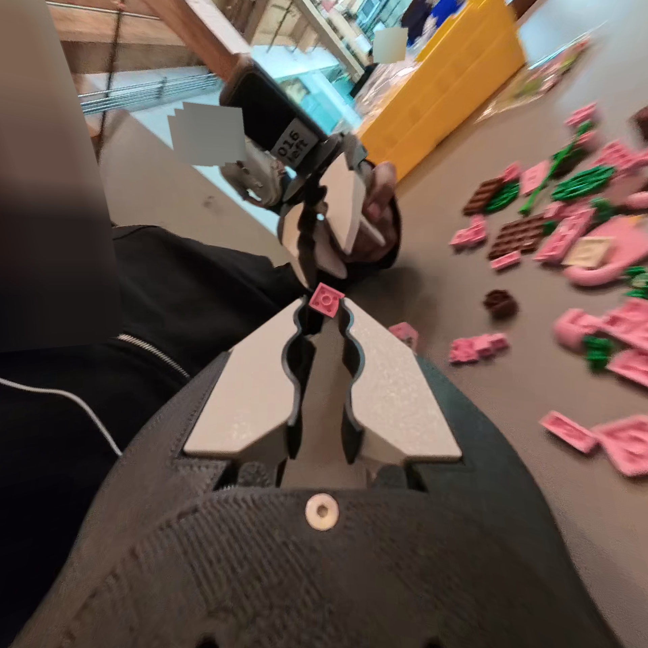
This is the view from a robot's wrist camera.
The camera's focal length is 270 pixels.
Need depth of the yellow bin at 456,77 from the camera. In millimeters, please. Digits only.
381
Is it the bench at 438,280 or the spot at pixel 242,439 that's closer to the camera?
spot at pixel 242,439
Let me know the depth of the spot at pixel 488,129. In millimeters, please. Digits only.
335
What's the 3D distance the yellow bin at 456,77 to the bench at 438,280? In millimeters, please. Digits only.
351
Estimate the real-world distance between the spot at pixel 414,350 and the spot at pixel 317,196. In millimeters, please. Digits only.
156
